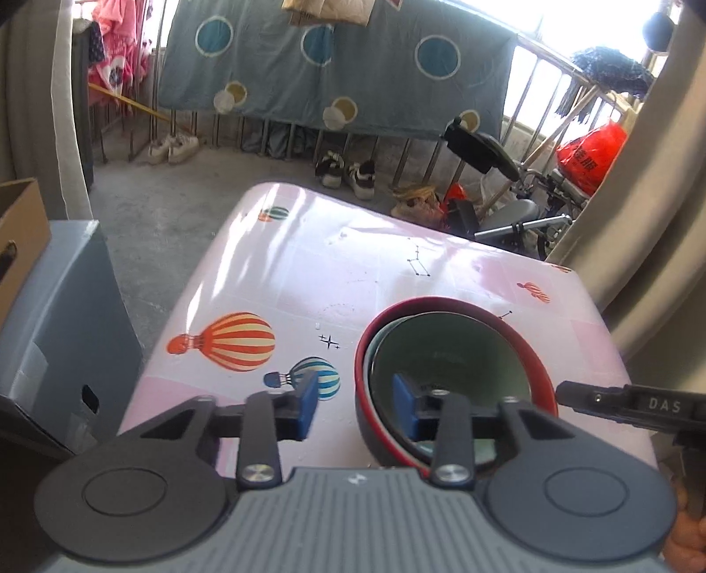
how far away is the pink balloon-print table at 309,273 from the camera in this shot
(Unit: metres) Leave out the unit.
0.342
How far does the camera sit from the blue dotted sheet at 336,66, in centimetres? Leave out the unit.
126.9
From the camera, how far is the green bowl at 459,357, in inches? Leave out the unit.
8.7
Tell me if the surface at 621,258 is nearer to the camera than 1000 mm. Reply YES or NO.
YES
